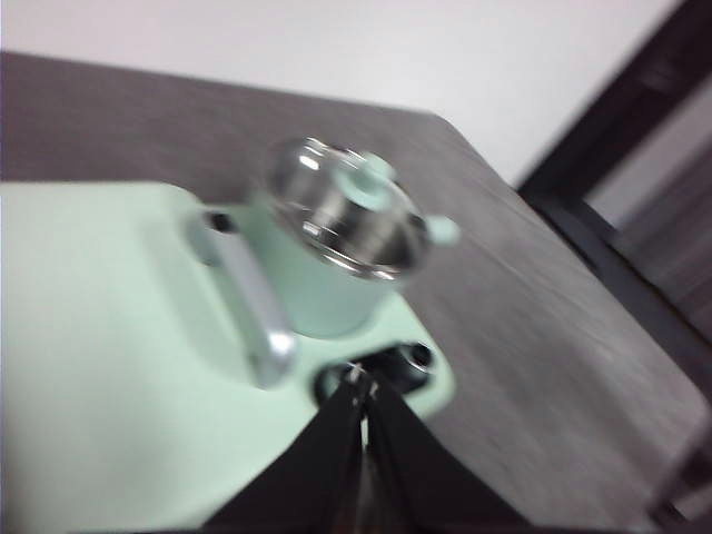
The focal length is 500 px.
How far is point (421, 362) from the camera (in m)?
0.440
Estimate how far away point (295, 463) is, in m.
0.082
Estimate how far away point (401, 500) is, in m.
0.074
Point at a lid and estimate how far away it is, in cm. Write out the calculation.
Pixel: (337, 197)
Opposite edges: (273, 168), (427, 248)
Apparent size = √((427 − 273)² + (248 − 168)²) = 174 px
Real size ≈ 14.8 cm
Distance = focal length × real size / apparent size = 500 × 14.8 / 174 = 42.5 cm
